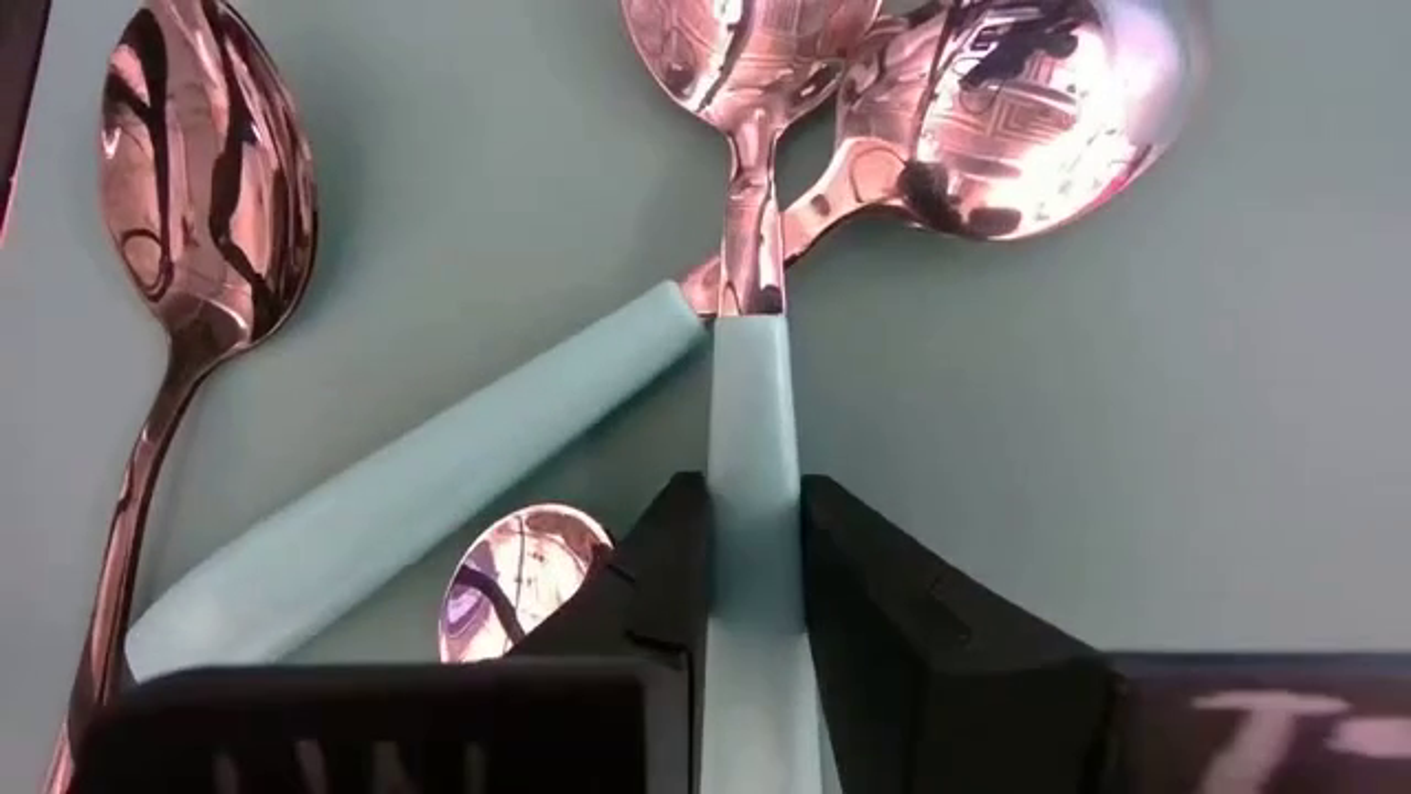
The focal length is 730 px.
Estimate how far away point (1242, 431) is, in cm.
8.7
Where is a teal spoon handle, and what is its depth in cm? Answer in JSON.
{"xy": [311, 561], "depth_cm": 9.0}
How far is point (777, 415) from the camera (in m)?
0.09
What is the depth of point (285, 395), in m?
0.10
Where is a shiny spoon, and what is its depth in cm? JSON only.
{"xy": [203, 146], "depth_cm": 9.7}
